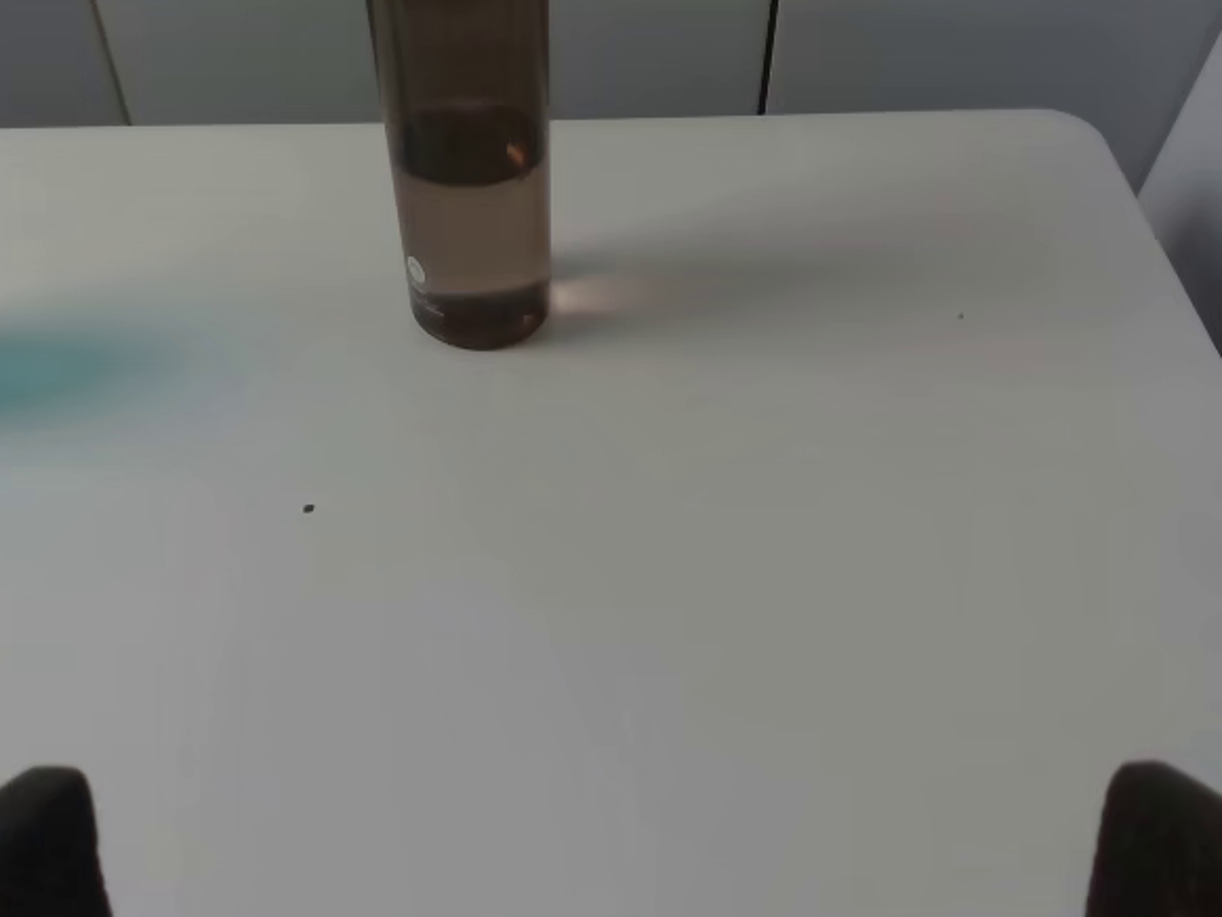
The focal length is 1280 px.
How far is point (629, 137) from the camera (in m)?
0.670
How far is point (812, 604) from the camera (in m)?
0.466
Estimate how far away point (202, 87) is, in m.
0.834
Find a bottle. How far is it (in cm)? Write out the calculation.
Position in the image: (476, 181)
Opposite edges: (389, 160), (547, 158)
Size in pixels = sqrt((547 - 389)^2 + (160 - 158)^2) = 158 px
Physical size: about 6.2 cm
Distance from the camera = focal length * physical size / size in pixels = 1280 * 6.2 / 158 = 50.2 cm
